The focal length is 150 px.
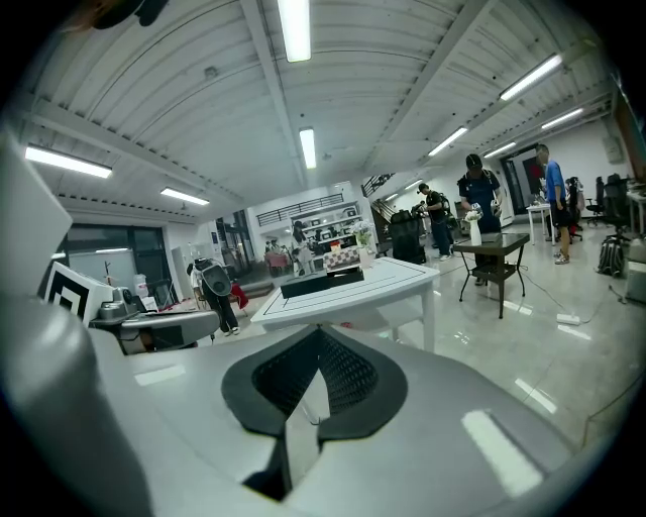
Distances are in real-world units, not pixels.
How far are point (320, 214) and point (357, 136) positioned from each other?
205.9cm

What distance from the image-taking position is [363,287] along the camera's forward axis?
638 mm

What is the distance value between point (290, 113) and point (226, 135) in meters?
0.999

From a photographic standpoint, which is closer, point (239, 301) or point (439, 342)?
point (439, 342)

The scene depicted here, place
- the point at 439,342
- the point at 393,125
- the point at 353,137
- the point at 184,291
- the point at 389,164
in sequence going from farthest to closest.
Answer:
the point at 389,164 → the point at 184,291 → the point at 353,137 → the point at 393,125 → the point at 439,342

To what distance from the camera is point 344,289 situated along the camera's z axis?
675 mm

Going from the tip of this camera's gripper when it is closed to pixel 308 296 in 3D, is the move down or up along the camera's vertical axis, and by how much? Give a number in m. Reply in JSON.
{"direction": "down", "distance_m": 0.150}

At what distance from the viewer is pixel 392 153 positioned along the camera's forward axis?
343.4 cm

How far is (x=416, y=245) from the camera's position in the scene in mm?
2066

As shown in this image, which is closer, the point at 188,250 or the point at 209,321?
the point at 209,321

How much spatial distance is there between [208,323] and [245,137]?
2.817 m

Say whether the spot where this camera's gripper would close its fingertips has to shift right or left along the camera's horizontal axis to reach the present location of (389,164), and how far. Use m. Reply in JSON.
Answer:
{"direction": "right", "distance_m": 2.051}

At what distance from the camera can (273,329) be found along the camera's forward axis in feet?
1.877

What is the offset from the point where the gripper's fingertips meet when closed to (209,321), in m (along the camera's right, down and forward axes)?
(-0.116, 0.021, 0.029)

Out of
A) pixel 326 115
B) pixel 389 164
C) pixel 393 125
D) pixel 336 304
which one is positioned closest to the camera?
pixel 336 304

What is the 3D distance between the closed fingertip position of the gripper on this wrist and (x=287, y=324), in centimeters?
52.6

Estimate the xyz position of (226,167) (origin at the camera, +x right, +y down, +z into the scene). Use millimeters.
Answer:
(-1885, -1702, 2473)

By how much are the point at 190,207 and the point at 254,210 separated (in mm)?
1952

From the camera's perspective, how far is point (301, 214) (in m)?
3.889

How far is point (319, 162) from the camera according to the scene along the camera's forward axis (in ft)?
11.077

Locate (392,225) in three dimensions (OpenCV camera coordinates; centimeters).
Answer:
(113.8, -45.5, 233.9)

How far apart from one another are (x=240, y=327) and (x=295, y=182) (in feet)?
12.770

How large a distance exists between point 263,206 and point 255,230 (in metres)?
0.814

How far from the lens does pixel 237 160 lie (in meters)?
2.390

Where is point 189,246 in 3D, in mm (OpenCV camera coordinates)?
(-3779, -188, 3513)

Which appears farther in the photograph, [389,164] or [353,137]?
[389,164]

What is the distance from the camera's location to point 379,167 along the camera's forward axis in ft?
13.505
